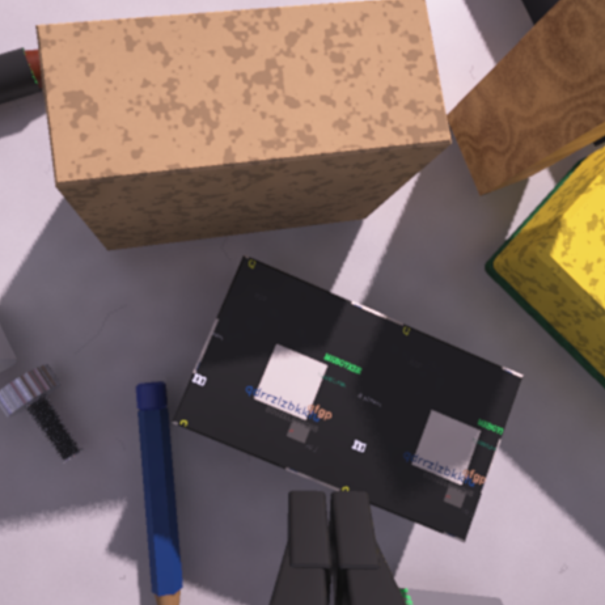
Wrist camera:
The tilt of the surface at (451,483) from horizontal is 0 degrees.
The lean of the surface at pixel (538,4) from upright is 0 degrees.
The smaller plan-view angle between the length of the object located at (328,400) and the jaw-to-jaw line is 22 degrees.
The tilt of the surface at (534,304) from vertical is 1 degree.
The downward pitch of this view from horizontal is 78 degrees.
